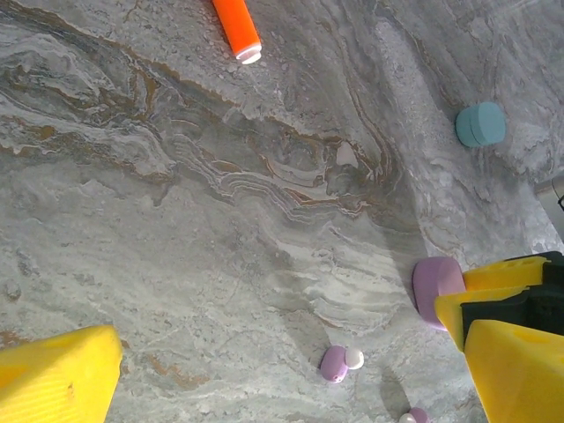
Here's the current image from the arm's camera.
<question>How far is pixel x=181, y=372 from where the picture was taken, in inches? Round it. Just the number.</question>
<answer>6</answer>
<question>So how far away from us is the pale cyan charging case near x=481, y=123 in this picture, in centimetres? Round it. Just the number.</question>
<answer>32</answer>
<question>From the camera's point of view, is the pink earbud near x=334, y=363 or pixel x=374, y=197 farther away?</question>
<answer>pixel x=374, y=197</answer>
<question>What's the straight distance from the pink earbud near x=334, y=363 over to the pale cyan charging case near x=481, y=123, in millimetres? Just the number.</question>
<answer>258</answer>
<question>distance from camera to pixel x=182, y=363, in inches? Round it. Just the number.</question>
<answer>6</answer>
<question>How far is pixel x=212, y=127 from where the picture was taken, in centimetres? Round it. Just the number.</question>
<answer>18</answer>
